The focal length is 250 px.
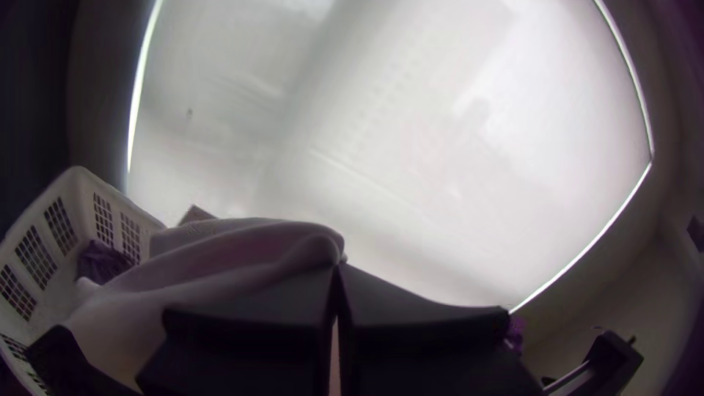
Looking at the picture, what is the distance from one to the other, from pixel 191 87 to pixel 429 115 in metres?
0.623

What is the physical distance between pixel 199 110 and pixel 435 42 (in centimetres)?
62.4

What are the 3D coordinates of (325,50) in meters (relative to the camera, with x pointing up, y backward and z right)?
(0.343, -0.496, -0.018)

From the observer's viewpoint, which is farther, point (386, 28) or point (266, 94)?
point (266, 94)

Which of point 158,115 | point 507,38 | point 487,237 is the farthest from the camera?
point 487,237

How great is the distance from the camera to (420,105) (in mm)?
551

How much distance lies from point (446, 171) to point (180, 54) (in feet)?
2.620

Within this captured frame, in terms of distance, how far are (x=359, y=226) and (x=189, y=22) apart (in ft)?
2.531

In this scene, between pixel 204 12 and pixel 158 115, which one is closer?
pixel 204 12

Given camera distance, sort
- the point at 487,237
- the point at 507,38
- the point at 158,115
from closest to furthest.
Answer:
the point at 507,38
the point at 158,115
the point at 487,237

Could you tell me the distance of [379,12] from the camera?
43.4 centimetres

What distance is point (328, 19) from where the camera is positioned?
454 millimetres

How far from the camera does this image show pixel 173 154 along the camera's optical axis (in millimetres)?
671

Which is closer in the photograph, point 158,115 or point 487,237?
point 158,115

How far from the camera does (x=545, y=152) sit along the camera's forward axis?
56.1cm

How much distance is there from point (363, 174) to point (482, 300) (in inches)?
33.42

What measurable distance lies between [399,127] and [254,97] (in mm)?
367

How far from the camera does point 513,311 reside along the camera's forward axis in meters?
1.019

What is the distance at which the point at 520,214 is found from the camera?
0.693 meters

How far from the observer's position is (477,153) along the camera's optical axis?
60.0 centimetres

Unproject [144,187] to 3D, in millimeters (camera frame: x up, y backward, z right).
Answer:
(58, -756, -714)

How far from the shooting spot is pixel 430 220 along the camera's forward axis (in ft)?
2.411

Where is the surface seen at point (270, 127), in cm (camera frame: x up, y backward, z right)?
(19.2, -61.2, -16.1)
